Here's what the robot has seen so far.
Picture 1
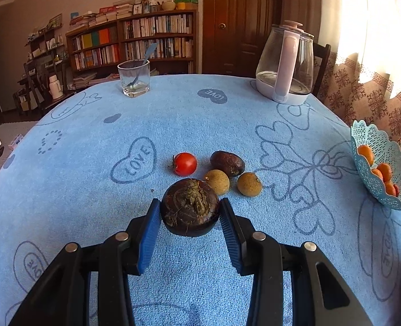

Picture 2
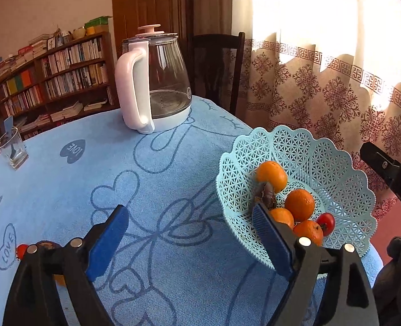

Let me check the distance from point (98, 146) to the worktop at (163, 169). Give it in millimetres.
approx 151 mm
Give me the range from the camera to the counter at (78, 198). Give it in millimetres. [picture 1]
166 mm or so.
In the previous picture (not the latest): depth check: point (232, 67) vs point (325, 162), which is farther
Point (232, 67) is farther.
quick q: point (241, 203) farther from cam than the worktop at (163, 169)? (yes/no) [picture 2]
No
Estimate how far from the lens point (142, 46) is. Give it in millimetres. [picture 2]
That's 228 mm.
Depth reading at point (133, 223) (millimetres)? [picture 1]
Point (133, 223) sits about 85 mm away.
